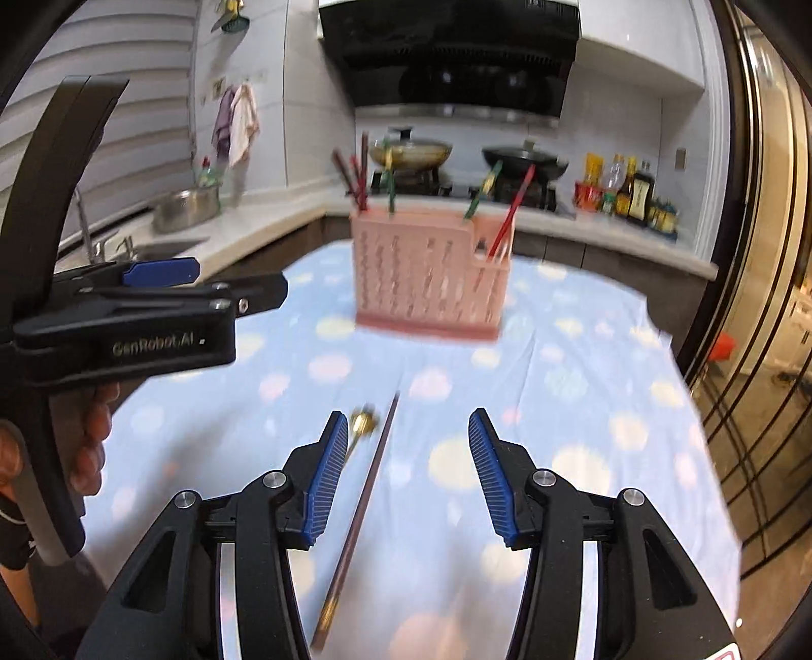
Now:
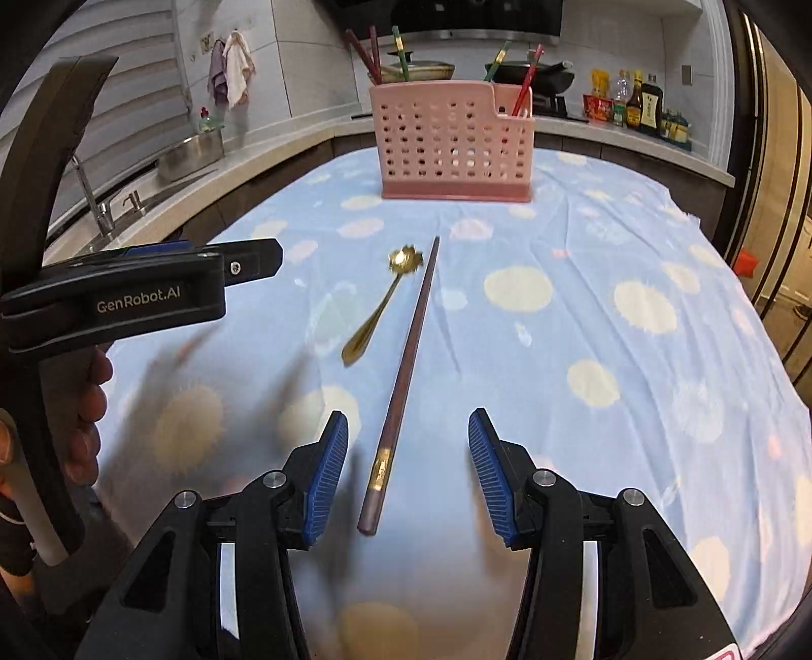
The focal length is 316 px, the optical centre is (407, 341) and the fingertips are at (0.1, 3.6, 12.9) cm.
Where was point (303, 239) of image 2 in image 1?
[276, 372]
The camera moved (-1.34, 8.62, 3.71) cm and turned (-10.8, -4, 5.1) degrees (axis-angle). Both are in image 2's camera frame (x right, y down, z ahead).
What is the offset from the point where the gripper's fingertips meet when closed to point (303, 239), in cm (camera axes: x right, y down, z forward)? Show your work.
Match in image 1: (276, 372)
Lens distortion: too large to triangulate
Depth ≈ 30.4 cm
Right of the camera ≈ -10.8 cm
Down from the camera ≈ -10.6 cm
From the fingertips = (right, down, depth) − fingertips = (-10.8, -10.6, 30.4) − (0.1, 3.6, 12.9) = (-10.9, -14.2, 17.5) cm
Between the fingers? no
